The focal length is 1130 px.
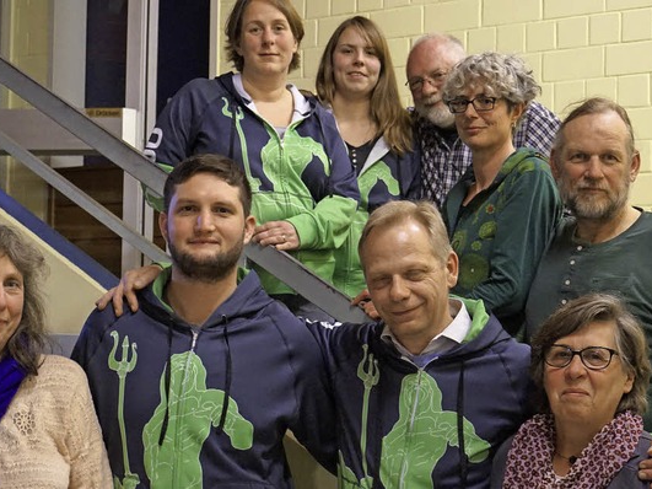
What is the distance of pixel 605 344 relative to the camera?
2304 mm

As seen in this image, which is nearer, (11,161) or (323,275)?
(323,275)

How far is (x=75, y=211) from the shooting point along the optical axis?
5.87 m

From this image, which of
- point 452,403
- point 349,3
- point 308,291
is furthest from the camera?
point 349,3

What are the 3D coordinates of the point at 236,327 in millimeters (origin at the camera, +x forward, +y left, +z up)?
(2656, 210, -195)

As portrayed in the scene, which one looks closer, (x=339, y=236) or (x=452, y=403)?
(x=452, y=403)

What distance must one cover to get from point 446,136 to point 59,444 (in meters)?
1.67

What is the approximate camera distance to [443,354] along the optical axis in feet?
8.20

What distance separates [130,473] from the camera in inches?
102

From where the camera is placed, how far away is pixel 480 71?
3.08 metres

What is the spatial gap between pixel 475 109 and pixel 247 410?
42.1 inches

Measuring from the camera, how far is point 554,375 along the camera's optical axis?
7.61 ft

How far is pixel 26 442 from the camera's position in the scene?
250cm

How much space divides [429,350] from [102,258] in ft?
11.4

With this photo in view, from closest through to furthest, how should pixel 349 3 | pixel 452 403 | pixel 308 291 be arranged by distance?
pixel 452 403 < pixel 308 291 < pixel 349 3

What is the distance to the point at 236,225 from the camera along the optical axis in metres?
2.65

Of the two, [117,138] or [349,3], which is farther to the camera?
[349,3]

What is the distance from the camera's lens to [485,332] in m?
2.52

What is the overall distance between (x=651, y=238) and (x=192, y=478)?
3.84ft

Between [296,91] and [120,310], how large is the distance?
3.50ft

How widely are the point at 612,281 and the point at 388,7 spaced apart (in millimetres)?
3164

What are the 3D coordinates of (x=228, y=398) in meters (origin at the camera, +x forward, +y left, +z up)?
(2.58, 0.22, -0.35)

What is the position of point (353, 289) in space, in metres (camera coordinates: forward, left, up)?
(3.38, -0.08, -0.13)
